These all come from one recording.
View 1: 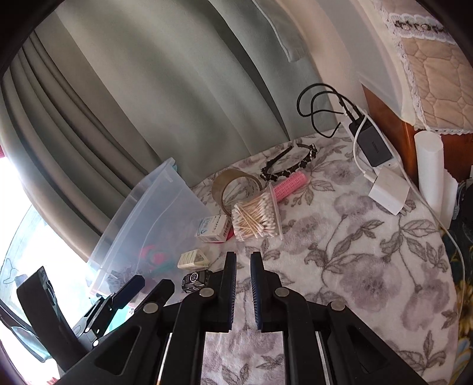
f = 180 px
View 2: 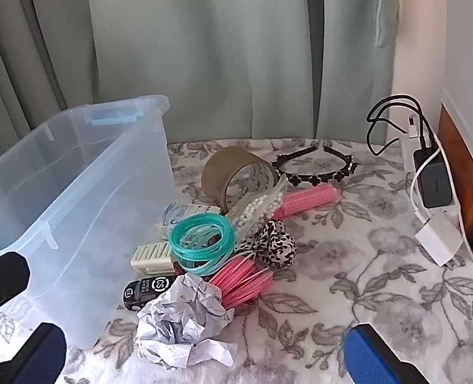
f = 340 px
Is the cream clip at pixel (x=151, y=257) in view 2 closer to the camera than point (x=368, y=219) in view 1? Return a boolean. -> false
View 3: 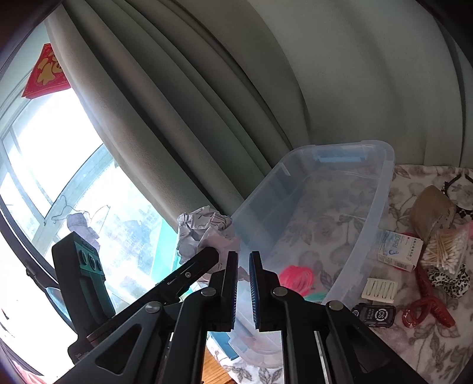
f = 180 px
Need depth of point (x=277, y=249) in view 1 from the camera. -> 26.0 cm
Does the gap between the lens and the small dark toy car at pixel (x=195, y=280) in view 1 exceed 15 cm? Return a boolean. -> true
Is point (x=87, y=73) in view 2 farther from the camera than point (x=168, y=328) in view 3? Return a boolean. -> true
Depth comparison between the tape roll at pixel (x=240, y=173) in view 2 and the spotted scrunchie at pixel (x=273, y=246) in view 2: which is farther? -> the tape roll
